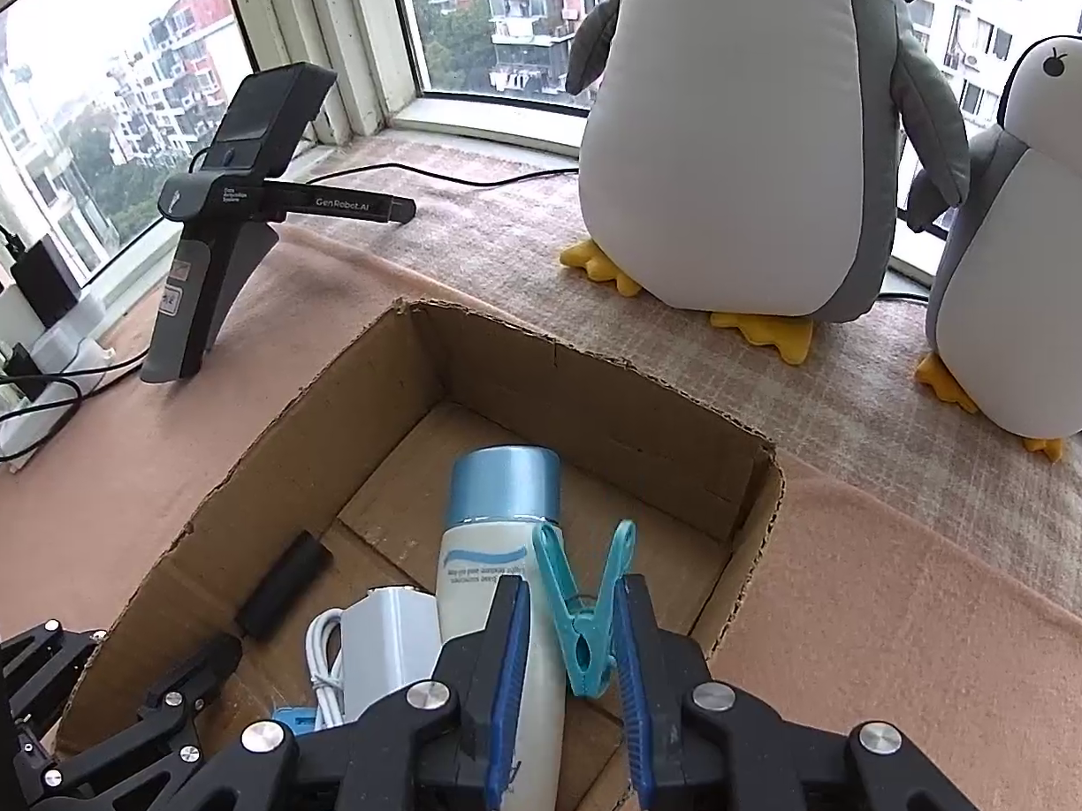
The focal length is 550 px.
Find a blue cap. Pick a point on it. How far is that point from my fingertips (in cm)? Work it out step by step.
Where the fingertips would meet: at (574, 602), depth ≈ 12.9 cm
Blue cap: at (496, 481), depth ≈ 19.0 cm
Forward = object depth - fingertip depth = 19.0 - 12.9 = 6.1 cm
Right of the fingertips ≈ -2.7 cm
Down from the fingertips ≈ -2.6 cm
Distance = √(forward² + right² + down²) = √(6.1² + (-2.7)² + (-2.6)²) = 7.2 cm
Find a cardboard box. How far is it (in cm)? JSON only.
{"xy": [358, 457], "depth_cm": 23.0}
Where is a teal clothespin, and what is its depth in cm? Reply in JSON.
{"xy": [584, 629], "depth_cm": 16.6}
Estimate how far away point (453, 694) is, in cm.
7.8
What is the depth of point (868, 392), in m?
0.25
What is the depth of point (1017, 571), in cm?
19.2
